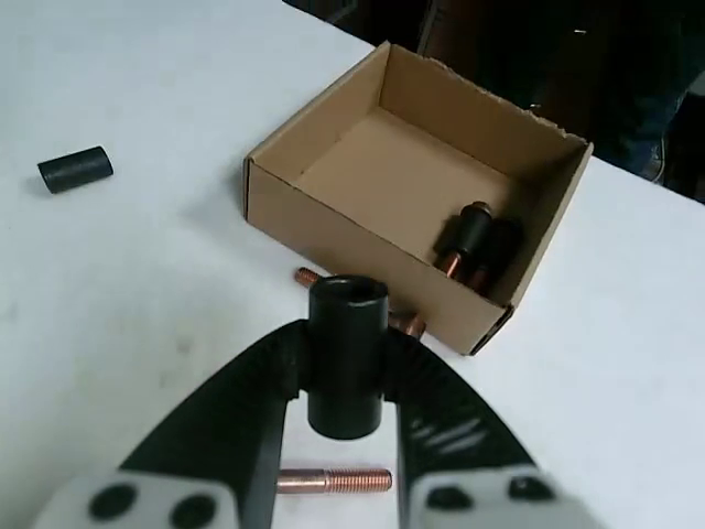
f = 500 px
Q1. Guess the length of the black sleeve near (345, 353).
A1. about 0.041 meters

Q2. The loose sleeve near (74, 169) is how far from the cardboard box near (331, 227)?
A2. about 0.147 meters

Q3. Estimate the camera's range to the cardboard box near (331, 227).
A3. about 0.255 meters

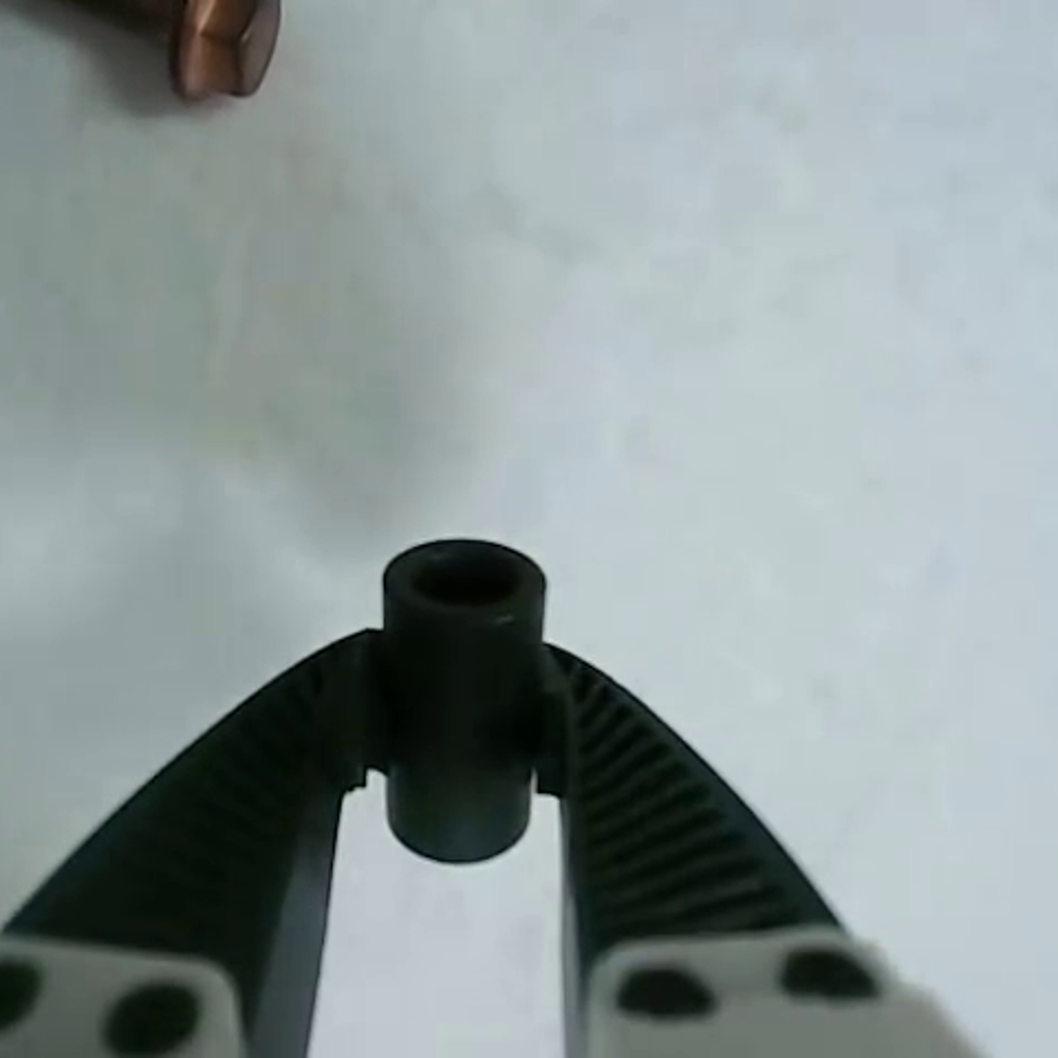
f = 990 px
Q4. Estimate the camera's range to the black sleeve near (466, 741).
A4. about 0.119 meters

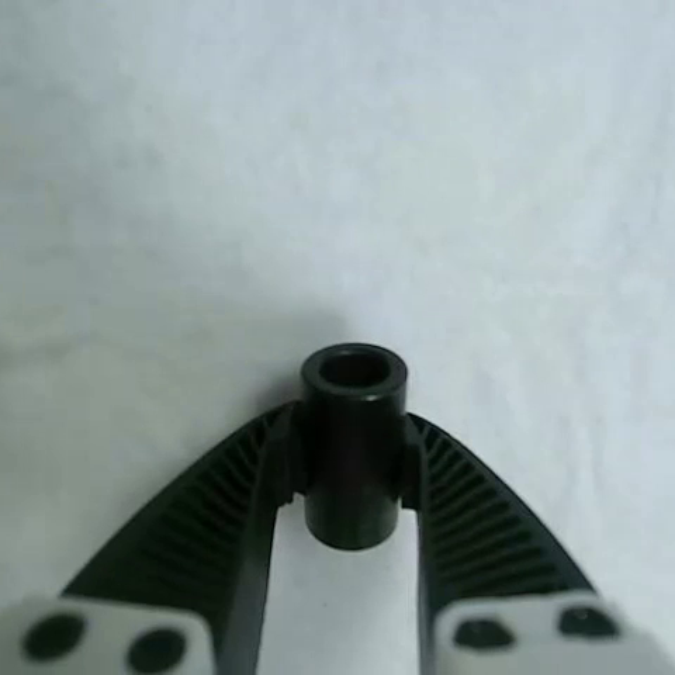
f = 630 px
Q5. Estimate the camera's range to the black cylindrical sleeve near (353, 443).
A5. about 0.112 meters

